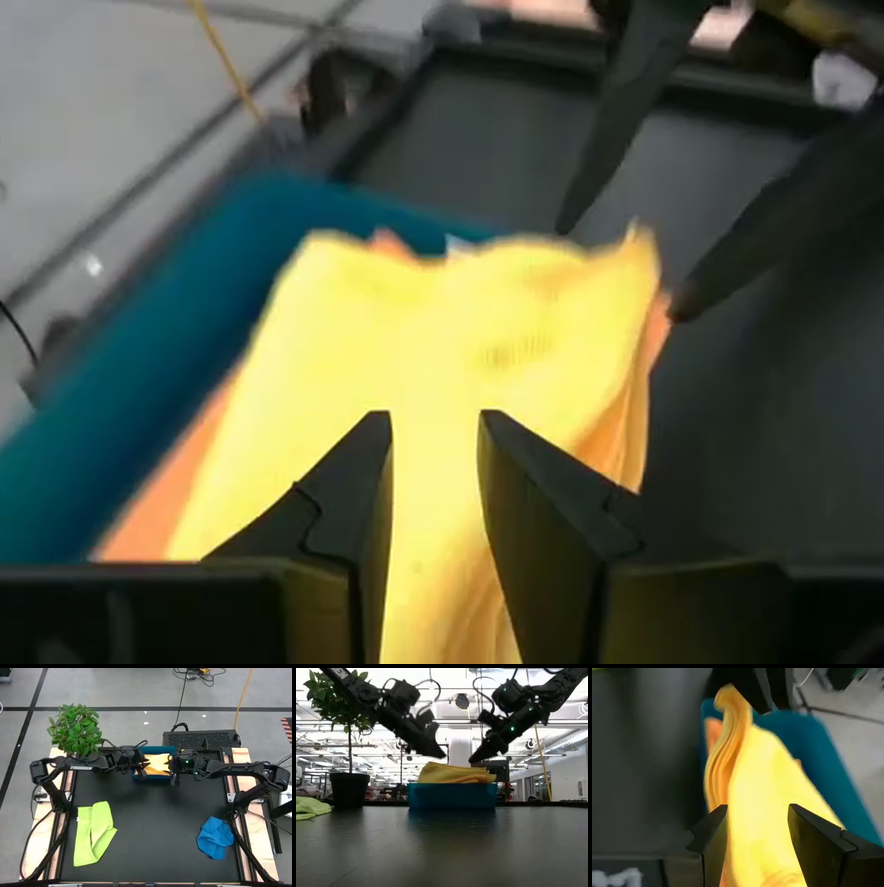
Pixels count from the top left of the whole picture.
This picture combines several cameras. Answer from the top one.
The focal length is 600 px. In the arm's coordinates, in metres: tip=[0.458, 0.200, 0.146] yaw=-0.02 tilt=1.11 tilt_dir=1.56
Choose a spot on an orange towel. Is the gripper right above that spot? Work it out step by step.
Orange towel: pixel (166, 508)
Where the gripper would land: (428, 592)
Error right in the picture ≈ -0.093 m
Error up in the picture ≈ 0.045 m
Picture right, in the arm's axes = (cos(yaw), sin(yaw)) = (cos(-0.02), sin(-0.02)) = (1.000, -0.020)
Picture up, in the arm's axes = (-sin(yaw), cos(yaw)) = (0.020, 1.000)
Move = error right × picture right + error up × picture up = -0.093 × (1.000, -0.020) + 0.045 × (0.020, 1.000) = (-0.092, 0.047) m
Goal = tip + move = (0.458, 0.200) + (-0.092, 0.047) = (0.366, 0.247) m
Distance to move = √((-0.092)² + 0.047²) = 0.103 m
Lined up (within 0.02 m)? 0.103 ≥ 0.02, so no
